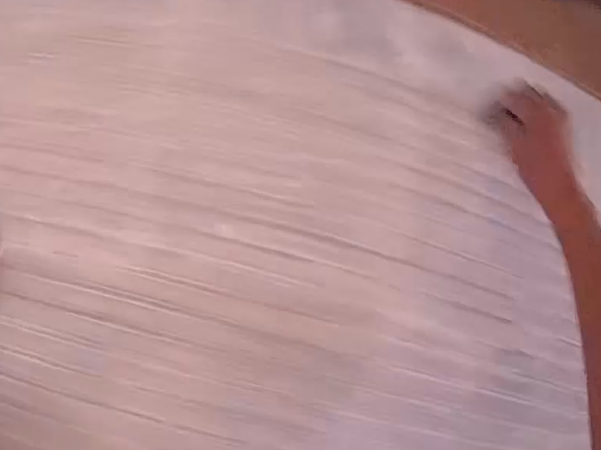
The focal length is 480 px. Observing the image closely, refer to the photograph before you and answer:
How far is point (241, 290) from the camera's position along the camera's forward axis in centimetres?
38.1

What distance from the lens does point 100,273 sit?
1.179 ft

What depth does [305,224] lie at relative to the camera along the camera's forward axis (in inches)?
16.11

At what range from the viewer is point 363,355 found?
0.386 meters

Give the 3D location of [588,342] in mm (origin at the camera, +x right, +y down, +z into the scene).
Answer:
(256, 81, 346)

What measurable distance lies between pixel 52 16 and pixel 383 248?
15.44 inches

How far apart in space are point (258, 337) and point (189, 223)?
0.359ft

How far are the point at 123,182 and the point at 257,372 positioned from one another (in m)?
0.194

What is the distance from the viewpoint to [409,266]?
1.380 ft

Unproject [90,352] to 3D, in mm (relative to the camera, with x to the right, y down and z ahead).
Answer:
(-164, 101, 339)

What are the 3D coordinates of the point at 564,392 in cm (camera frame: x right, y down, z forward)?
(29.9, 15.5, 43.4)

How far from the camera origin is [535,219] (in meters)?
0.482

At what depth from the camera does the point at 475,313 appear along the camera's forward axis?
42.8cm

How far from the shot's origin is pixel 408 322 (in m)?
0.405

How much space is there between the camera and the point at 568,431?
424 mm

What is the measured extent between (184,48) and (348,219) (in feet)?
0.717
